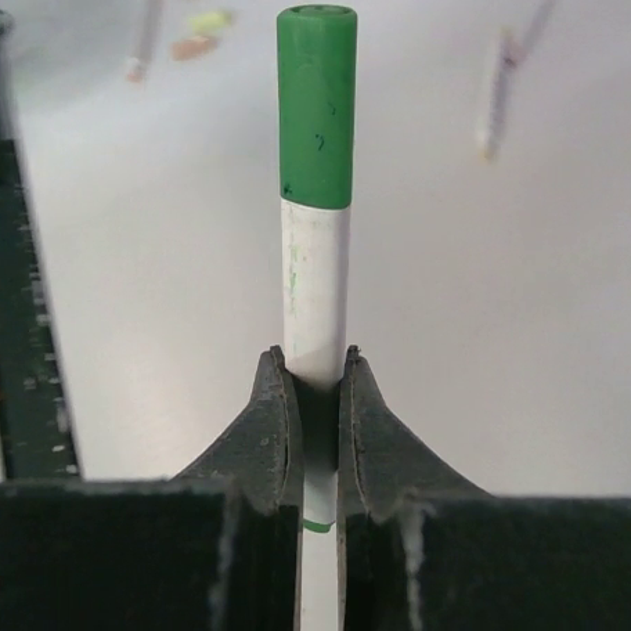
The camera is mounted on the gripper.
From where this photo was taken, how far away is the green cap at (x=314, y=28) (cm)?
9.4 cm
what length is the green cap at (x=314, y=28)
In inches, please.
1.3 in
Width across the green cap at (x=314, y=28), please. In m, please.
0.012 m
